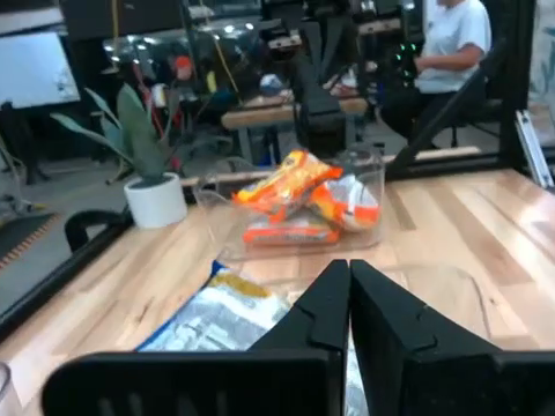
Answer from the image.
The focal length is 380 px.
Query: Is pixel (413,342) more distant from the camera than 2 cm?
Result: yes
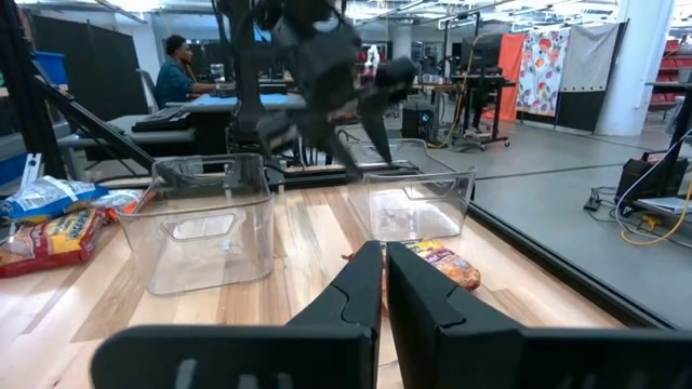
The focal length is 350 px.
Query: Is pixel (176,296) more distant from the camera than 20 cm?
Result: yes
